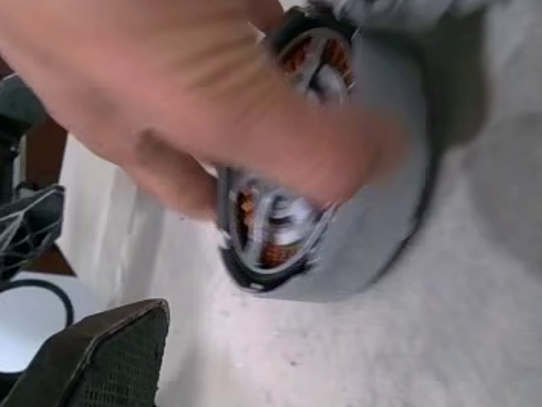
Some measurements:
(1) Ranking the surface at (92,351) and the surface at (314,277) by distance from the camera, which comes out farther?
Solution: the surface at (314,277)
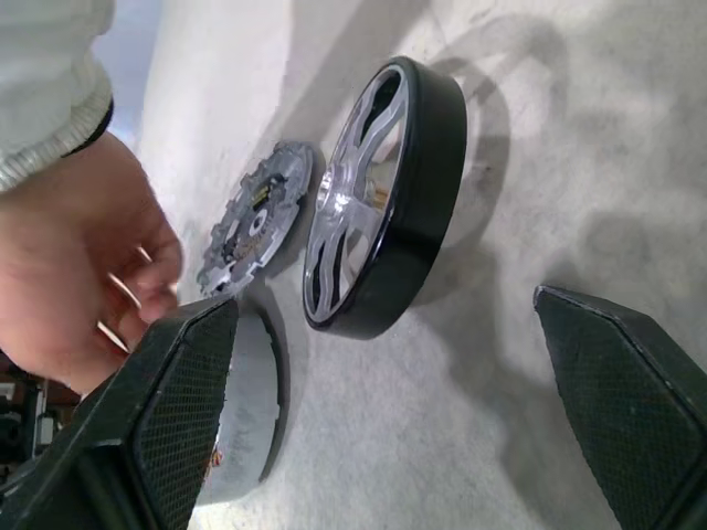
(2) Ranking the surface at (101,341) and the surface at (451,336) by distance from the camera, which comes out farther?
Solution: the surface at (101,341)
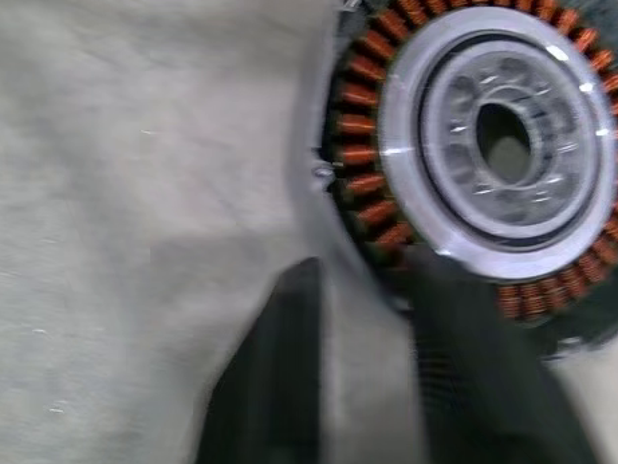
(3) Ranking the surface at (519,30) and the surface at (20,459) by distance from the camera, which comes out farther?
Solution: the surface at (519,30)
